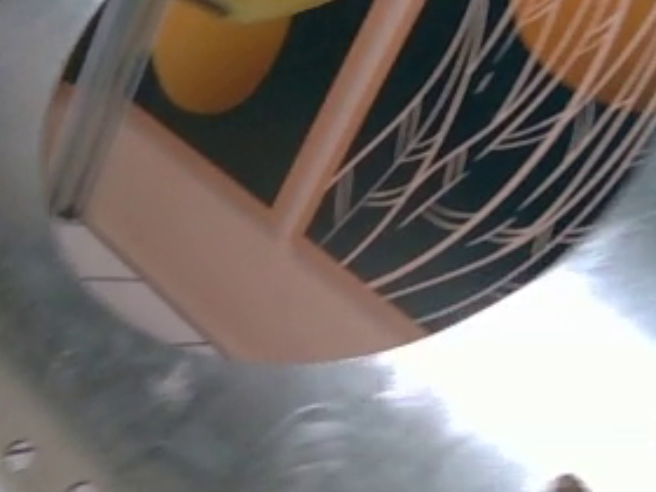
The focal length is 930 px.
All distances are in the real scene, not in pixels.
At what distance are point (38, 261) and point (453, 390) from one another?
5.8cm

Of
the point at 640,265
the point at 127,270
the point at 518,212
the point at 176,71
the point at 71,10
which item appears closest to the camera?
the point at 640,265

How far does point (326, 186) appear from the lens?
0.769 m

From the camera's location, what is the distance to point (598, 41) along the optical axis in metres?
0.649

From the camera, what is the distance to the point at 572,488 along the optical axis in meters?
0.096

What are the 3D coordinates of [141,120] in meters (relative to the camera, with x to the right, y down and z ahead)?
(-0.182, -0.121, 0.904)

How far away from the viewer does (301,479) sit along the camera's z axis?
0.102 metres

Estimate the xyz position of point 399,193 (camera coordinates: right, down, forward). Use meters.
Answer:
(0.052, -0.038, 0.728)

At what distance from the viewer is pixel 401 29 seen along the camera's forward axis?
735mm

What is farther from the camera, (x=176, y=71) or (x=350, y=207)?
(x=176, y=71)

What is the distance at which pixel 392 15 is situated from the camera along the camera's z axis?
2.444 ft

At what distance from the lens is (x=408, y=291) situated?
2.350 ft

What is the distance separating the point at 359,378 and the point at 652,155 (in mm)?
41

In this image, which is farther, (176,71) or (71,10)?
(176,71)

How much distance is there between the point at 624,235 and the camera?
107 mm

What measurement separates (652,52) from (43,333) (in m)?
0.577

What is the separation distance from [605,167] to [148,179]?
43.4 centimetres

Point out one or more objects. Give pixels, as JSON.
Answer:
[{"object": "keyring", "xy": [390, 324]}]
